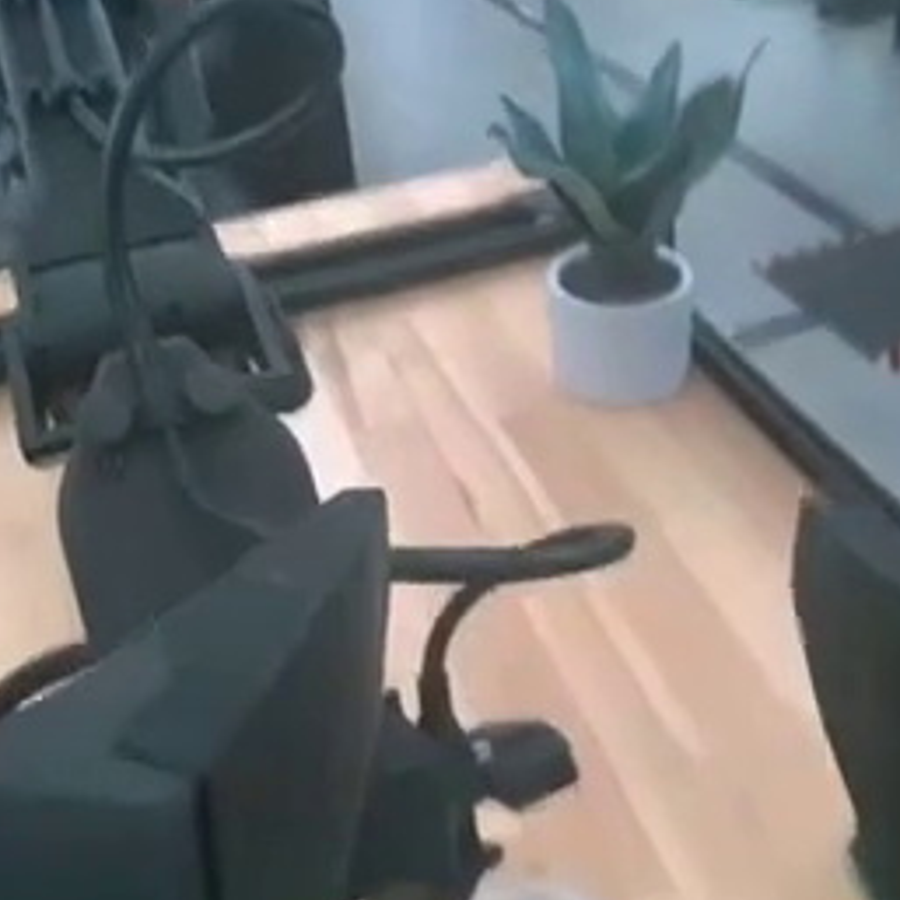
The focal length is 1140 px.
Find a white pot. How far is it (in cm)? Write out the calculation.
Pixel: (618, 341)
Edges: (552, 324), (692, 329)
Size in pixels = sqrt((692 - 552)^2 + (329 - 324)^2) = 140 px
Real size ≈ 9.1 cm
Distance = focal length * real size / size in pixels = 1140 * 9.1 / 140 = 74.1 cm
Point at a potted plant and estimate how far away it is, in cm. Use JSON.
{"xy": [625, 162], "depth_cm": 69.0}
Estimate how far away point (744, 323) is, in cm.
250.5
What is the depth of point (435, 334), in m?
0.851
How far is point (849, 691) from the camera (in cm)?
9.4
